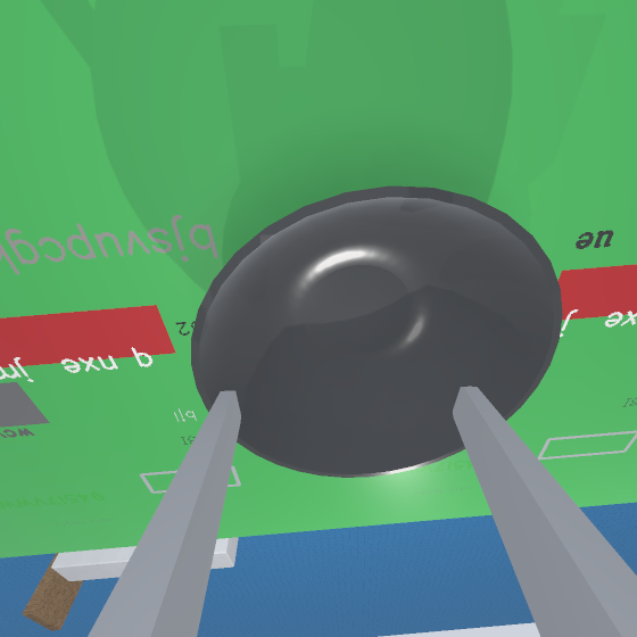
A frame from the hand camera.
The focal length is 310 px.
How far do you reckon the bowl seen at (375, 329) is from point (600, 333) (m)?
about 0.137 metres
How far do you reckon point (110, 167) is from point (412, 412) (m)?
about 0.184 metres
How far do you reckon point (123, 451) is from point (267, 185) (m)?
about 0.211 metres
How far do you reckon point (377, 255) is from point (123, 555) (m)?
about 1.515 metres
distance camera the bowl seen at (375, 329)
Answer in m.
about 0.170 metres
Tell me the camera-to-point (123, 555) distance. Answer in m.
about 1.128 metres
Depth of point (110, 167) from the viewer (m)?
about 0.126 metres
